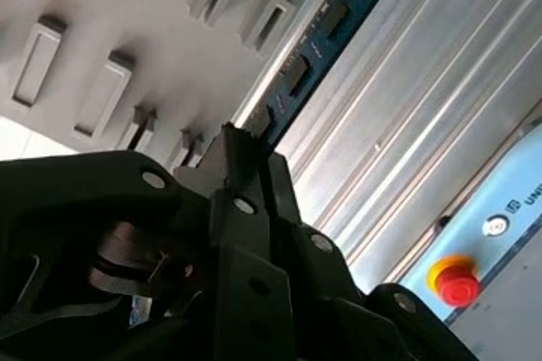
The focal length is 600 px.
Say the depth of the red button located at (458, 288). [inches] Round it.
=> about 16 in
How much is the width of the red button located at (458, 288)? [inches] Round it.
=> about 1 in
